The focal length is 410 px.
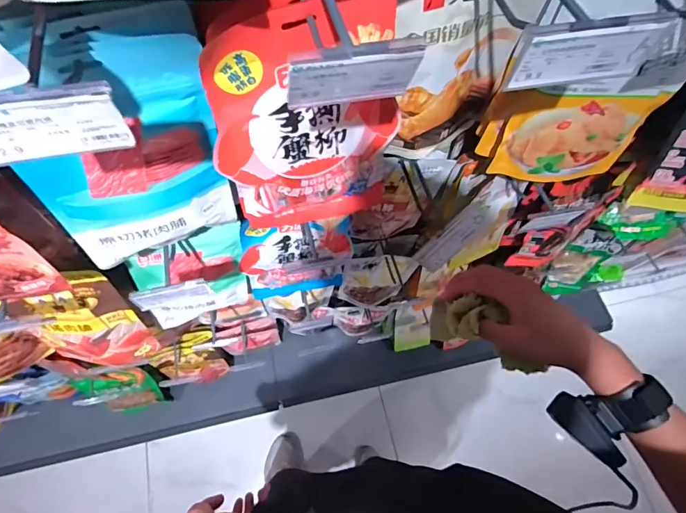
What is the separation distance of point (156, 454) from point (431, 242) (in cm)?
128.3

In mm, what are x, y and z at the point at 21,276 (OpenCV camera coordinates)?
(-315, 19, 397)

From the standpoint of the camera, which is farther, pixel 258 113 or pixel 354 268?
pixel 354 268

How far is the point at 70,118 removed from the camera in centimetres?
21.8

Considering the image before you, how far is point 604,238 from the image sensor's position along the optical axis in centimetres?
101.6

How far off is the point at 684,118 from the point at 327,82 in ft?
1.559

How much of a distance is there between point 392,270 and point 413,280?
0.132 m

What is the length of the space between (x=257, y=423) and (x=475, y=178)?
110.8cm

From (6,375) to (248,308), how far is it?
1.492ft

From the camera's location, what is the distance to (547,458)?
120.0 cm

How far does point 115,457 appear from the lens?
1.585 m

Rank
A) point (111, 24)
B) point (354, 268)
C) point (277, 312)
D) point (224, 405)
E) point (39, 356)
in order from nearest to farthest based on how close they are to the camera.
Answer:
point (111, 24) → point (39, 356) → point (354, 268) → point (277, 312) → point (224, 405)

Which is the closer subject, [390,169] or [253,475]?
[390,169]

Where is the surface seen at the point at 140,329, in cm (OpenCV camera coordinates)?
(-31.9, 11.4, 64.7)

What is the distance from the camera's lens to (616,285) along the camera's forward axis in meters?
1.709

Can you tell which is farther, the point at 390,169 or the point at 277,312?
the point at 277,312

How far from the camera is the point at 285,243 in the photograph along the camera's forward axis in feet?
2.123

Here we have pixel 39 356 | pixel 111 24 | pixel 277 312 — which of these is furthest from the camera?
pixel 277 312

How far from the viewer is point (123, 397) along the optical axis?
115.7cm

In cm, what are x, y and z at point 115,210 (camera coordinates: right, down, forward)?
(-22.1, -4.5, 39.4)

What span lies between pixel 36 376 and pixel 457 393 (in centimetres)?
123.9

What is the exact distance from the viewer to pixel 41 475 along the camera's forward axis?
1450 mm

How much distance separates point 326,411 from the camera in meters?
1.401
